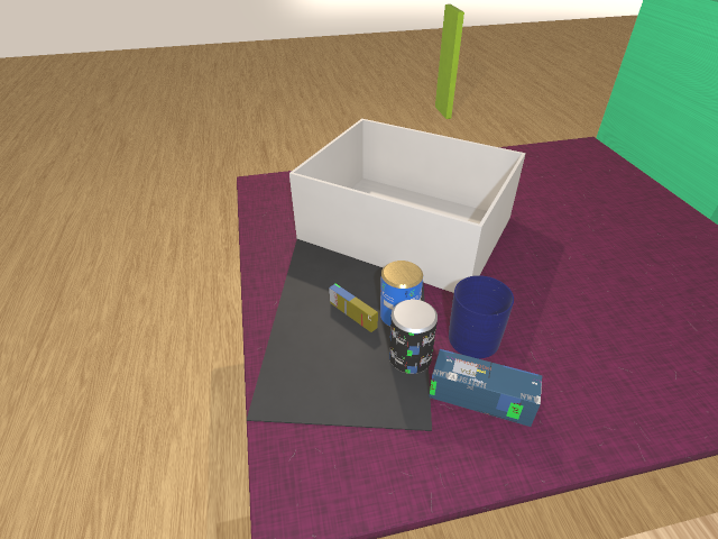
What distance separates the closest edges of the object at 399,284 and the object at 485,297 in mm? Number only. 58
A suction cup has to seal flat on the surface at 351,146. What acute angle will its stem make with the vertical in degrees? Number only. 90
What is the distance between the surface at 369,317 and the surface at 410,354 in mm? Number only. 118
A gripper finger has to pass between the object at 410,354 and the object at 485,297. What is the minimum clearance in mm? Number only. 43
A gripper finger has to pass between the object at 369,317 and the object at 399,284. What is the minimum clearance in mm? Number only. 15
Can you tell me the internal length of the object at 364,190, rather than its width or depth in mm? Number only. 400
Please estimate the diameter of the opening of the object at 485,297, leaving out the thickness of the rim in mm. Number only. 93
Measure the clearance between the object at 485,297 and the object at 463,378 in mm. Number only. 50
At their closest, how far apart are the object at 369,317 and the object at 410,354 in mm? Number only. 52
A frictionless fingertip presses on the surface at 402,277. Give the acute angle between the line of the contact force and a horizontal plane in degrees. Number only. 90
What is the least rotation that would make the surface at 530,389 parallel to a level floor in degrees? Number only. 0
